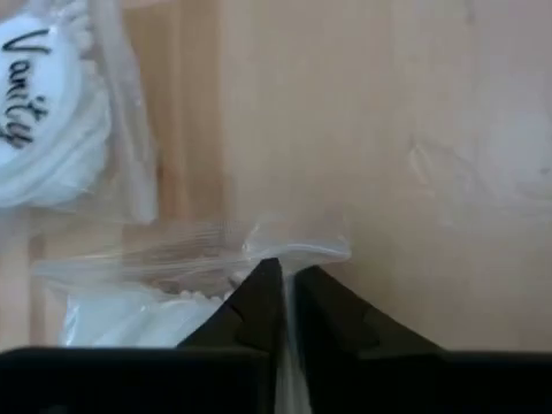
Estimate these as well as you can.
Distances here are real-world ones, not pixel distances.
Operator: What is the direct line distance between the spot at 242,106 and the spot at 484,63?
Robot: Roughly 2.6 inches.
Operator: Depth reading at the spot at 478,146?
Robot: I'd say 3.9 inches.
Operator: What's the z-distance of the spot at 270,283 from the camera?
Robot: I'd say 3.4 inches.
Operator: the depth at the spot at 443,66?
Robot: Approximately 4.0 inches.
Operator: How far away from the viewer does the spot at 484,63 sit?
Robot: 3.9 inches.
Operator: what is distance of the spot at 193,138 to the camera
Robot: Depth: 4.7 inches.
